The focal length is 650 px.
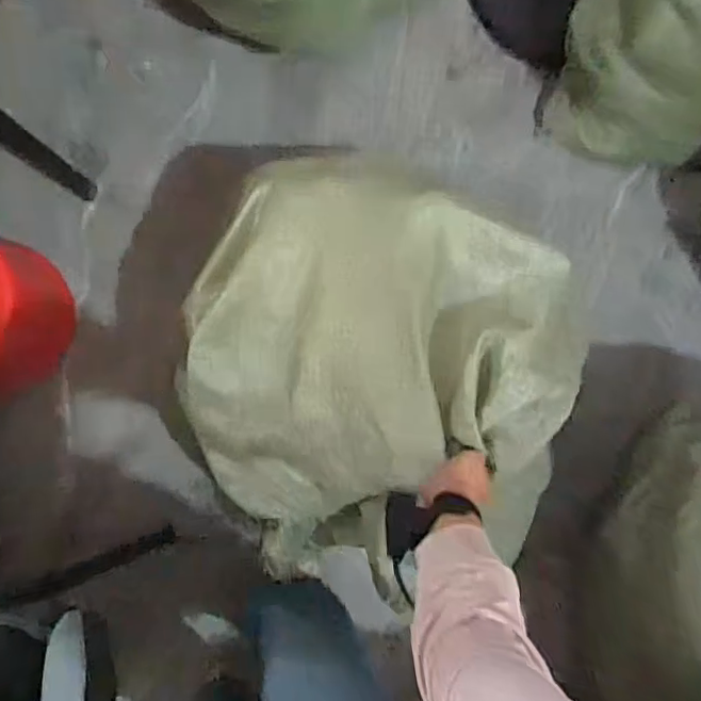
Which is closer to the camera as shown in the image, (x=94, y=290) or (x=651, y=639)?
(x=651, y=639)

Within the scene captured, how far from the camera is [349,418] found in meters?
0.820

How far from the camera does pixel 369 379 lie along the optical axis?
80.9cm

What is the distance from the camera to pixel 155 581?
3.865ft

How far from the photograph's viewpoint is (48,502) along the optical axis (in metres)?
1.146

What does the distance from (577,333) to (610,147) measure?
0.544 metres

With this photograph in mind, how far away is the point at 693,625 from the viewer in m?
0.843

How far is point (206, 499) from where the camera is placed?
1.224m

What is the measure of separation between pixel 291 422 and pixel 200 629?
0.550 meters

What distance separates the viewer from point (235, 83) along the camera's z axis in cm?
119.5

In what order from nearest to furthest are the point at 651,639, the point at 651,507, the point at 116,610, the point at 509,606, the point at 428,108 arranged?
the point at 509,606
the point at 651,639
the point at 651,507
the point at 116,610
the point at 428,108

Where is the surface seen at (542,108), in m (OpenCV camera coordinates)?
(0.381, -0.480, 1.285)

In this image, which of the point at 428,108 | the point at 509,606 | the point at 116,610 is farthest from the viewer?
the point at 428,108

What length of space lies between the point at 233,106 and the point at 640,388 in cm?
97.3

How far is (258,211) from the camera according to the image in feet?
2.960

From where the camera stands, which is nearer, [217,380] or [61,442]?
[217,380]

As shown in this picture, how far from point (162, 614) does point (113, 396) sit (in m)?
0.407

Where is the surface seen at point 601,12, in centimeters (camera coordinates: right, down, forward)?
(43.1, -58.1, 111.3)

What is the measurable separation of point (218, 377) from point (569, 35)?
0.902 m

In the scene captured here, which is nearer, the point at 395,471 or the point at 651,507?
the point at 395,471

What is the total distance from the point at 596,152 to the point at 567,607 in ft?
2.848

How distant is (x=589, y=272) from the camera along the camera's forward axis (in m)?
1.401

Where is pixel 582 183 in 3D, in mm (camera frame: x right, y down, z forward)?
(479, -345, 1342)
